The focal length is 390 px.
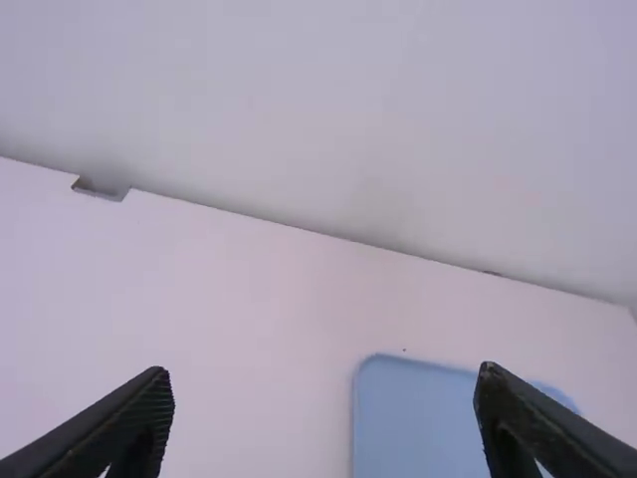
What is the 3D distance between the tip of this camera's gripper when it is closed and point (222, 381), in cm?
30.9

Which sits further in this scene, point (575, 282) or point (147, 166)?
point (575, 282)

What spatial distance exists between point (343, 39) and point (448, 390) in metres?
0.387

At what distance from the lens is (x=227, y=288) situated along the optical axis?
0.451 meters

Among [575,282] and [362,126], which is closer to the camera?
[362,126]

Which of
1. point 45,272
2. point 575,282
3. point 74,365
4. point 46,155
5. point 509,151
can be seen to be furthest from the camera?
point 575,282

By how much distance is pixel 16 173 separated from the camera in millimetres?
490

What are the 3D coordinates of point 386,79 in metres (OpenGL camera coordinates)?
(0.072, 0.176, -0.417)

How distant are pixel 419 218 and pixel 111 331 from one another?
0.399 meters

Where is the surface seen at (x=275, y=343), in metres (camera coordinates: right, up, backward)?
(-0.047, -0.106, -0.416)

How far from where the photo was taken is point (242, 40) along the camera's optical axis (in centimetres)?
40.3

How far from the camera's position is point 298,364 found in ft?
1.330

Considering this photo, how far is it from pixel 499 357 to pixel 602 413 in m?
0.131

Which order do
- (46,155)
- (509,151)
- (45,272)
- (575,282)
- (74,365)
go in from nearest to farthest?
(74,365) < (45,272) < (509,151) < (46,155) < (575,282)

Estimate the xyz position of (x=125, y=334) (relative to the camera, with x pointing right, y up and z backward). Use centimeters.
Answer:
(-19.1, -8.9, -38.2)

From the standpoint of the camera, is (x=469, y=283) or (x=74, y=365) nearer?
(x=74, y=365)

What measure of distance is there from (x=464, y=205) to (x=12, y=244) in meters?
0.539

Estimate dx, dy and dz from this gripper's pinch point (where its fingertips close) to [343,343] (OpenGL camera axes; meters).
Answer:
(0.026, -0.076, -0.343)

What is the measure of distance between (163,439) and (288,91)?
1.338 ft

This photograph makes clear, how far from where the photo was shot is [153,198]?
52.1 cm

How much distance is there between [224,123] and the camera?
0.470m

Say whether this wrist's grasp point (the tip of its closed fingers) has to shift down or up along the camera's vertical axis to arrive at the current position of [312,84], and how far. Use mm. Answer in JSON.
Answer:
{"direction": "up", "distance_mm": 210}

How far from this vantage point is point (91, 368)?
0.351m

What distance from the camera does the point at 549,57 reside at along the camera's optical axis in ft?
1.276

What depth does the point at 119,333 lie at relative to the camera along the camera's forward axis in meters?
0.380

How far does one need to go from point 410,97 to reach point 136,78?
310 mm

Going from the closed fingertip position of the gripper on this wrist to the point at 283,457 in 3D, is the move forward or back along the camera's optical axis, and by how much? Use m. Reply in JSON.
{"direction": "forward", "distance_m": 0.246}
